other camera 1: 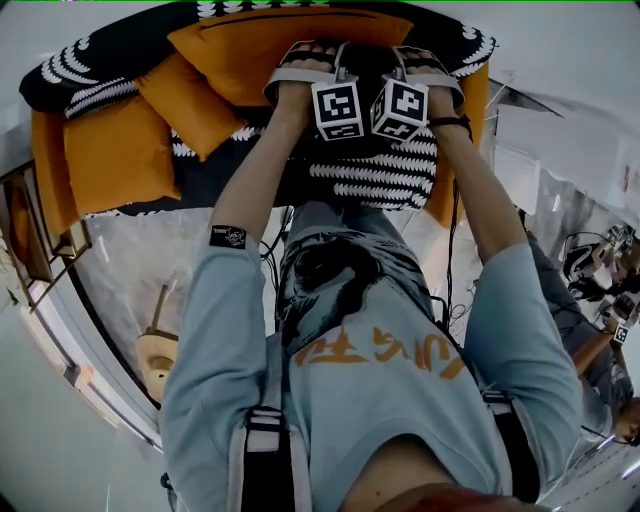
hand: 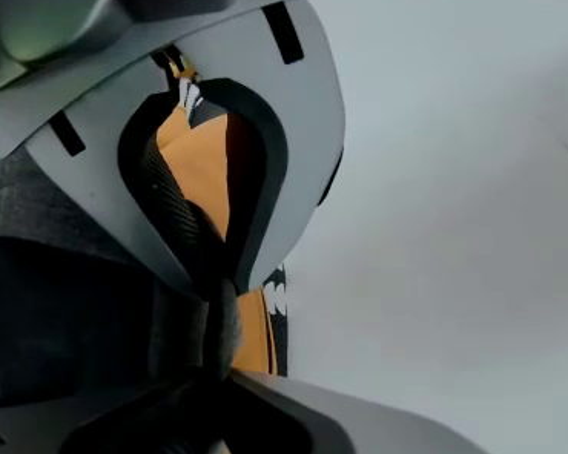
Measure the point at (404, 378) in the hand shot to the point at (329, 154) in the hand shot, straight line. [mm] 230mm.
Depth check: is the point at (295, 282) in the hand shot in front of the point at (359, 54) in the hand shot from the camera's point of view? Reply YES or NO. YES.
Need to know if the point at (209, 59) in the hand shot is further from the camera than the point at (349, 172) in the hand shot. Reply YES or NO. NO.
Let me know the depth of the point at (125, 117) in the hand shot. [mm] 62mm.
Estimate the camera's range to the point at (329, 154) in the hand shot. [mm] 92mm.
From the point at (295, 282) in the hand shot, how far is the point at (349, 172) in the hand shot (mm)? 181mm.
